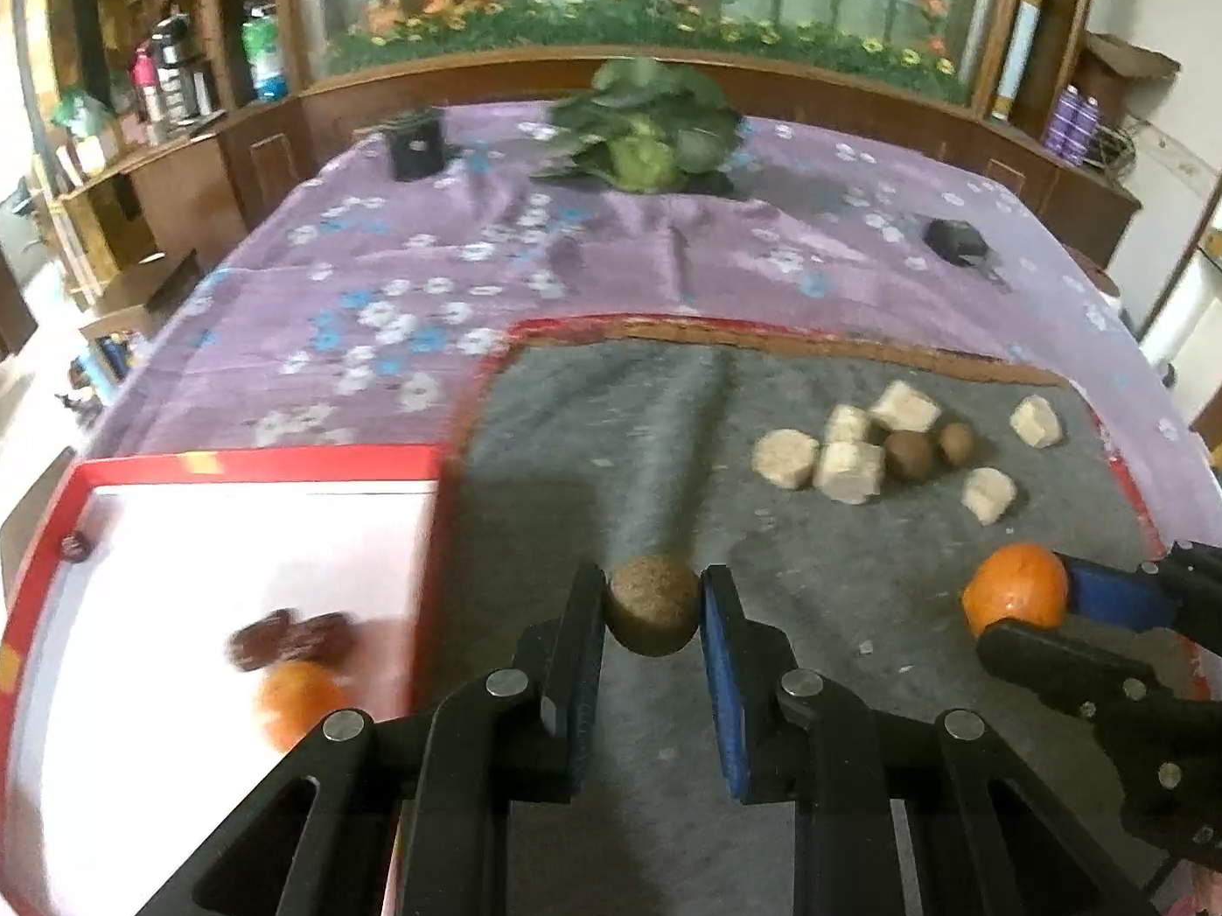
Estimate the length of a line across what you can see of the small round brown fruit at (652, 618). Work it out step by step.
Physical size ≈ 2.2 cm
Edges: (652, 555), (652, 656)
Size in the image = 656 - 555 = 101 px
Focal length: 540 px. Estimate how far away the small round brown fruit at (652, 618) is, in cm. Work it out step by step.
Depth = focal length · physical size / size in the image = 540 · 2.2 / 101 = 11.8 cm
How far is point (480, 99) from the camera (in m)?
1.016
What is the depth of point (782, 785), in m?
0.066
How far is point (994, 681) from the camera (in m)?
0.173
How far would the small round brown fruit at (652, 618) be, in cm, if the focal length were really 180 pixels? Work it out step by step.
Depth = focal length · physical size / size in the image = 180 · 2.2 / 101 = 3.9 cm
